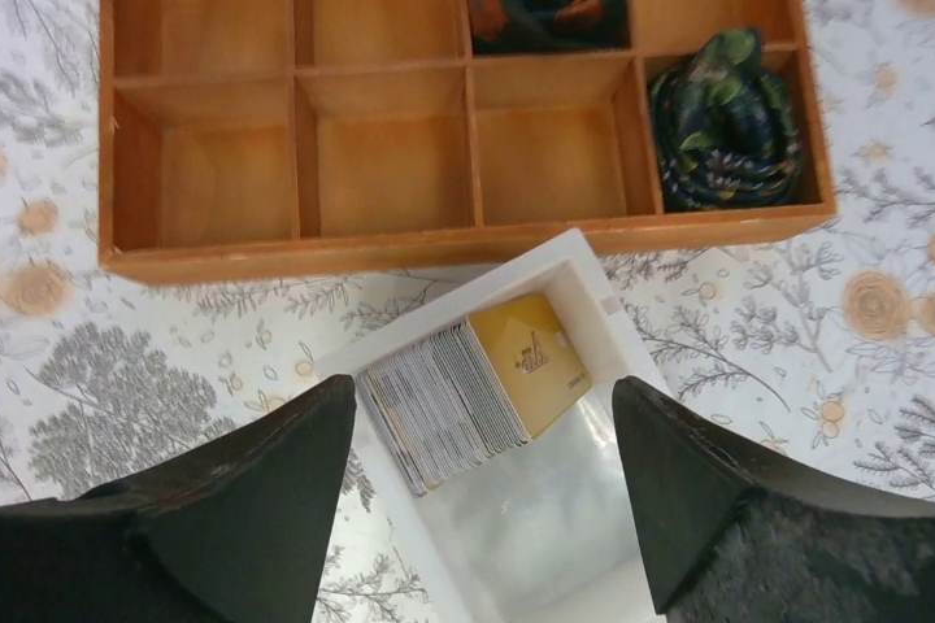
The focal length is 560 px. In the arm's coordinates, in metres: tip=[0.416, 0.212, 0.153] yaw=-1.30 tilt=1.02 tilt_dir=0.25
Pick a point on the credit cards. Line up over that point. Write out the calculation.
Credit cards: pixel (462, 403)
Where the gripper would land: (477, 391)
Offset right in the picture ≈ -0.005 m
Offset up in the picture ≈ -0.005 m
Picture right, in the arm's axes = (cos(yaw), sin(yaw)) = (cos(-1.30), sin(-1.30)) = (0.267, -0.964)
Picture up, in the arm's axes = (-sin(yaw), cos(yaw)) = (0.964, 0.267)
Move = offset right × picture right + offset up × picture up = -0.005 × (0.267, -0.964) + (-0.005) × (0.964, 0.267) = (-0.006, 0.003) m
Target = tip + move = (0.416, 0.212) + (-0.006, 0.003) = (0.410, 0.215) m
Distance to move = √((-0.006)² + 0.003²) = 0.007 m
Lined up before moving (within 0.02 m)? 0.007 < 0.02, so yes
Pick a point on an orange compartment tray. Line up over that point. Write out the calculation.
Orange compartment tray: pixel (320, 249)
Where the gripper would land: (477, 391)
Offset right in the picture ≈ -0.071 m
Offset up in the picture ≈ 0.063 m
Picture right, in the arm's axes = (cos(yaw), sin(yaw)) = (cos(-1.30), sin(-1.30)) = (0.267, -0.964)
Picture up, in the arm's axes = (-sin(yaw), cos(yaw)) = (0.964, 0.267)
Move = offset right × picture right + offset up × picture up = -0.071 × (0.267, -0.964) + 0.063 × (0.964, 0.267) = (0.042, 0.085) m
Target = tip + move = (0.416, 0.212) + (0.042, 0.085) = (0.458, 0.297) m
Distance to move = √(0.042² + 0.085²) = 0.095 m
Lined up before moving (within 0.02 m)? 0.095 ≥ 0.02, so no
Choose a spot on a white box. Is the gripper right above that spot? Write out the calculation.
White box: pixel (553, 519)
Where the gripper would land: (477, 391)
Offset right in the picture ≈ 0.040 m
Offset up in the picture ≈ -0.064 m
Picture right, in the arm's axes = (cos(yaw), sin(yaw)) = (cos(-1.30), sin(-1.30)) = (0.267, -0.964)
Picture up, in the arm's axes = (-sin(yaw), cos(yaw)) = (0.964, 0.267)
Move = offset right × picture right + offset up × picture up = 0.040 × (0.267, -0.964) + (-0.064) × (0.964, 0.267) = (-0.051, -0.056) m
Target = tip + move = (0.416, 0.212) + (-0.051, -0.056) = (0.365, 0.156) m
Distance to move = √((-0.051)² + (-0.056)²) = 0.076 m
Lined up (within 0.02 m)? 0.076 ≥ 0.02, so no
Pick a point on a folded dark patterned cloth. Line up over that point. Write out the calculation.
Folded dark patterned cloth: pixel (725, 123)
Where the gripper would land: (477, 391)
Offset right in the picture ≈ 0.115 m
Offset up in the picture ≈ 0.124 m
Picture right, in the arm's axes = (cos(yaw), sin(yaw)) = (cos(-1.30), sin(-1.30)) = (0.267, -0.964)
Picture up, in the arm's axes = (-sin(yaw), cos(yaw)) = (0.964, 0.267)
Move = offset right × picture right + offset up × picture up = 0.115 × (0.267, -0.964) + 0.124 × (0.964, 0.267) = (0.150, -0.078) m
Target = tip + move = (0.416, 0.212) + (0.150, -0.078) = (0.566, 0.134) m
Distance to move = √(0.150² + (-0.078)²) = 0.169 m
Lined up before moving (within 0.02 m)? 0.169 ≥ 0.02, so no
